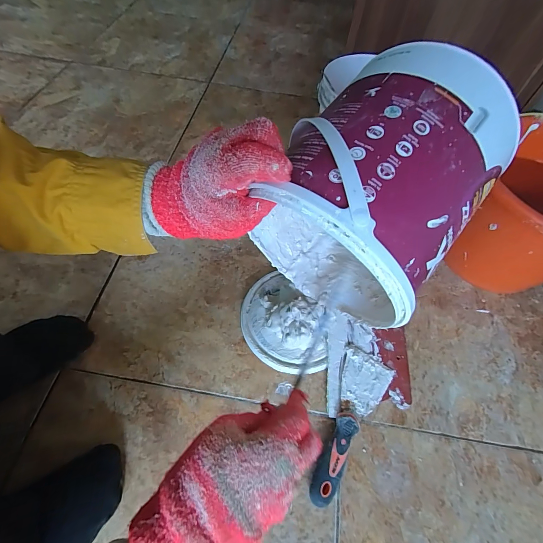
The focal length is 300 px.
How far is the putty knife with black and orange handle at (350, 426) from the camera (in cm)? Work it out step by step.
Edges: (379, 359), (311, 501)
Physical span ≈ 21.3 cm
Span in the image = sqrt((379 - 311)^2 + (501 - 359)^2) = 157 px
Distance = focal length * physical span / span in the image = 300 * 21.3 / 157 = 40.7 cm
